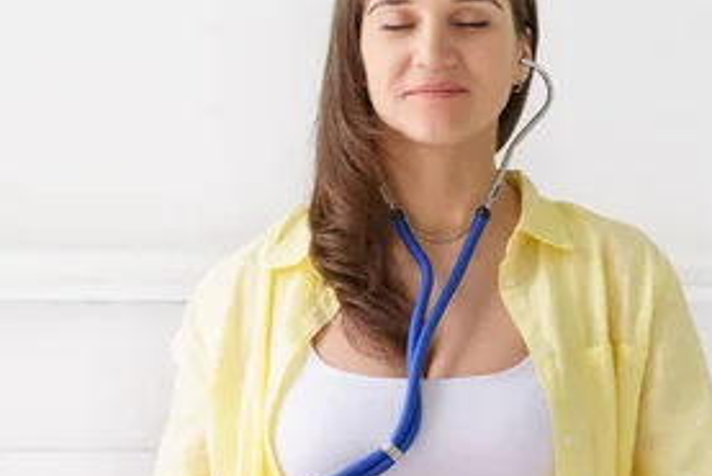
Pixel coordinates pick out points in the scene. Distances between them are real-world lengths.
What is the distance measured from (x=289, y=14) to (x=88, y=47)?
28 centimetres

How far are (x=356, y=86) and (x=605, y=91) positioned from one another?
102 centimetres

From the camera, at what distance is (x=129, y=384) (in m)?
2.78

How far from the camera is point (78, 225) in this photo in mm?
2913

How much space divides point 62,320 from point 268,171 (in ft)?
1.16

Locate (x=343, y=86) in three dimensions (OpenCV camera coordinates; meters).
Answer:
(-0.01, -0.14, 1.94)

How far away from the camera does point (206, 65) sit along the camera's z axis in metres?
2.93

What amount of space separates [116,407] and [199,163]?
365mm

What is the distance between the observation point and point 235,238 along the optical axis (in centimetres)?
290

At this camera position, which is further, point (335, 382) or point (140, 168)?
point (140, 168)

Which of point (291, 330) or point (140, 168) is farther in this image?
point (140, 168)

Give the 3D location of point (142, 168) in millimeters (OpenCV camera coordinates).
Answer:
(-291, -95, 2919)

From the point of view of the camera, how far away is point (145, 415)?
277cm

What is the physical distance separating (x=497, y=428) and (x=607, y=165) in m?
1.14

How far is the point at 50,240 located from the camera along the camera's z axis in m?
2.91

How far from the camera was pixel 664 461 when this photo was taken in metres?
1.88

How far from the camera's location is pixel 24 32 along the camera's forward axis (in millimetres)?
2947

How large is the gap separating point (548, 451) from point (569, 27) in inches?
47.5

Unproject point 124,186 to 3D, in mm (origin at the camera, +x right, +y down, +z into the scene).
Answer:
(-316, -71, 2918)

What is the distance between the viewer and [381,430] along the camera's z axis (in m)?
1.80

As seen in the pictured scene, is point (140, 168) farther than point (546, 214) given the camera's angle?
Yes
